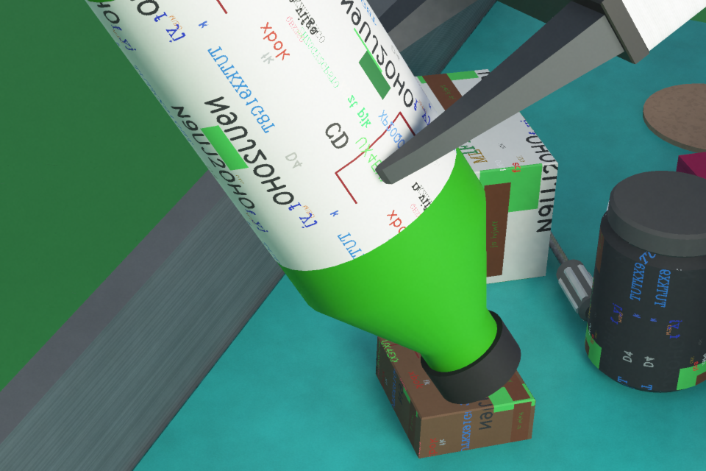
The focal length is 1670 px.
What is the depth value of the jar seen at (651, 284)?
Answer: The jar seen at (651, 284) appears at a camera distance of 36.2 in.
What is the depth value of the bottle seen at (314, 160)?
Answer: The bottle seen at (314, 160) appears at a camera distance of 18.3 in.
What is the depth value of the screwdriver seen at (573, 280)?
Answer: The screwdriver seen at (573, 280) appears at a camera distance of 40.5 in.
What is the depth value of the point at (343, 255)?
Answer: The point at (343, 255) appears at a camera distance of 19.0 in.
What is the depth value of the point at (667, 162)?
Answer: The point at (667, 162) appears at a camera distance of 46.8 in.
